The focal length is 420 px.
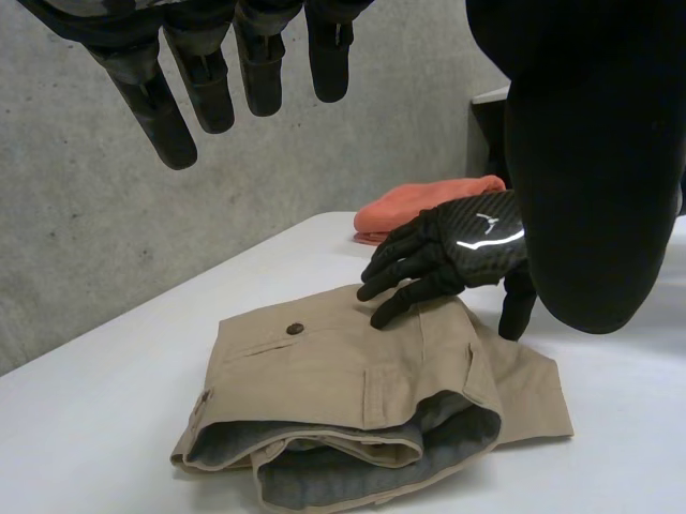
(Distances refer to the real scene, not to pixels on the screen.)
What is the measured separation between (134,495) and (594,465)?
32.5 cm

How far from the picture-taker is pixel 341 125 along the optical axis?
1060 millimetres

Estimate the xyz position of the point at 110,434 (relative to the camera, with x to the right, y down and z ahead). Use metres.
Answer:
(-0.217, 0.162, 0.388)

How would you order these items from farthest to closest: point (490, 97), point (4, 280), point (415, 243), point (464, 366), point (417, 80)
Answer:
1. point (490, 97)
2. point (417, 80)
3. point (4, 280)
4. point (415, 243)
5. point (464, 366)

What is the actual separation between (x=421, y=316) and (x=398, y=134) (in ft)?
3.34

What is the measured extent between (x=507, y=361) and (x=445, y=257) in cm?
9.4

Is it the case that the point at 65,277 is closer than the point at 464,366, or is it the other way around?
the point at 464,366

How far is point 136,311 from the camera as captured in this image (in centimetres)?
67.0

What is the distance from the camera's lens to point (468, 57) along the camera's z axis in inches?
64.04

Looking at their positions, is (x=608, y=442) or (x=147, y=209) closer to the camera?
(x=608, y=442)

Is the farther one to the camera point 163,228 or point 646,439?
point 163,228

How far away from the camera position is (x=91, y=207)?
0.63 metres

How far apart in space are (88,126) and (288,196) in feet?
1.37

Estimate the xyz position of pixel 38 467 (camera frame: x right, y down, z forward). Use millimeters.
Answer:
(-269, 182, 367)

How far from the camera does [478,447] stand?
26.0 centimetres

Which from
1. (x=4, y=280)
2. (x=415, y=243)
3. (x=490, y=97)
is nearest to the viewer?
(x=415, y=243)

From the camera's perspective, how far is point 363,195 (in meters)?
1.16

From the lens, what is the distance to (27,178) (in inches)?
22.09

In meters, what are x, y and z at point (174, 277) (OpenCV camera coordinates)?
(-0.300, 0.031, 0.741)

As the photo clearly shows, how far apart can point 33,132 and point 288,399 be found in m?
0.55

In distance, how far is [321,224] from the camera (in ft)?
3.02

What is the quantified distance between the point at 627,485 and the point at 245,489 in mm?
247

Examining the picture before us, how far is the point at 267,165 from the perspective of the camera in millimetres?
888
